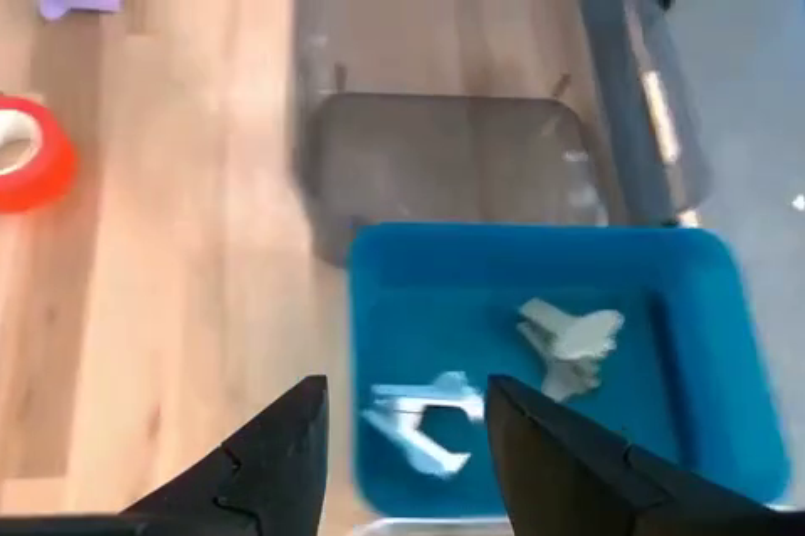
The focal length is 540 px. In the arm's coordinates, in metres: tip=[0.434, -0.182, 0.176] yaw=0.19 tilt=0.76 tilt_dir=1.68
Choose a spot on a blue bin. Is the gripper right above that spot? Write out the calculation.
Blue bin: at (725, 336)
Spot straight below the gripper: (358, 477)
Offset right in the image ≈ 0.176 m
Offset up in the image ≈ 0.062 m
Image right, in the arm's axes = (cos(yaw), sin(yaw)) = (cos(0.19), sin(0.19)) = (0.982, 0.189)
Image up, in the arm's axes = (-sin(yaw), cos(yaw)) = (-0.189, 0.982)
Move = offset right × image right + offset up × image up = 0.176 × (0.982, 0.189) + 0.062 × (-0.189, 0.982) = (0.161, 0.094) m
Goal = tip + move = (0.434, -0.182) + (0.161, 0.094) = (0.595, -0.088) m
Distance to move = √(0.161² + 0.094²) = 0.186 m
Lined up (within 0.02 m)? 0.186 ≥ 0.02, so no
